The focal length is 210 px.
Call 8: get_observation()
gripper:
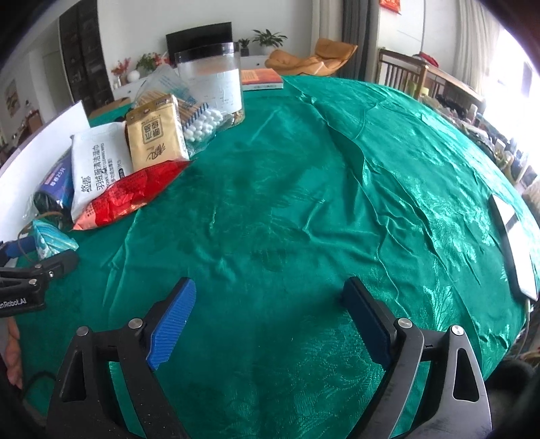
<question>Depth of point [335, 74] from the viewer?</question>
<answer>Estimated at 201.5 centimetres.</answer>
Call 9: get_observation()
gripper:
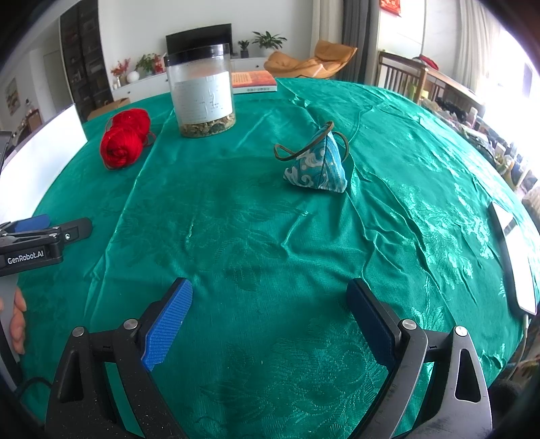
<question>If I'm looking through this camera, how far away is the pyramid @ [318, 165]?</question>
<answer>15.3 centimetres from the camera.</answer>
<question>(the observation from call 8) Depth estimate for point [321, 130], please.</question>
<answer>That's 24.9 centimetres.</answer>
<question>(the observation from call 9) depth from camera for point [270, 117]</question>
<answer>That's 28.1 centimetres.</answer>
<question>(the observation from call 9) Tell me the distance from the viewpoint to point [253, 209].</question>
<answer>About 16.1 centimetres from the camera.</answer>
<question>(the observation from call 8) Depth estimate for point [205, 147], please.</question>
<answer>It's roughly 22.6 centimetres from the lens.</answer>
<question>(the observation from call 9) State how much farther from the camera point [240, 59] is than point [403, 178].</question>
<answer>by 188.6 centimetres</answer>
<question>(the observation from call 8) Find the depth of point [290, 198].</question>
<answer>Maybe 16.8 centimetres.</answer>
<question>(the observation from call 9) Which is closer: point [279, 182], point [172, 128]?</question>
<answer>Point [279, 182] is closest.</answer>
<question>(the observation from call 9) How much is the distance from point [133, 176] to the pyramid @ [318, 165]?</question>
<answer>Close to 20.0 centimetres.</answer>
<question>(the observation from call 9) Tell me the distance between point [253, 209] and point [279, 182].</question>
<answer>Just about 3.9 centimetres.</answer>
